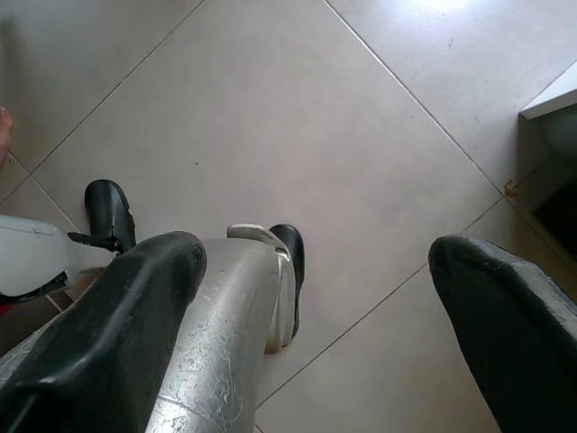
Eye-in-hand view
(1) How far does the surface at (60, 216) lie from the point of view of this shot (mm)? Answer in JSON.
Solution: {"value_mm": 665}
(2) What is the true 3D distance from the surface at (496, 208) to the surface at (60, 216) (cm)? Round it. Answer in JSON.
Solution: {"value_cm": 77}
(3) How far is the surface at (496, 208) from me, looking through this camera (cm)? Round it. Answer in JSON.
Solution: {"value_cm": 62}
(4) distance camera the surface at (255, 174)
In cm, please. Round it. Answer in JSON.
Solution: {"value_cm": 63}
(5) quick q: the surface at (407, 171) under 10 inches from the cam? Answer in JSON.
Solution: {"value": false}
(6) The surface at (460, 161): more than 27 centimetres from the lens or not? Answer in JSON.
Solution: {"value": true}
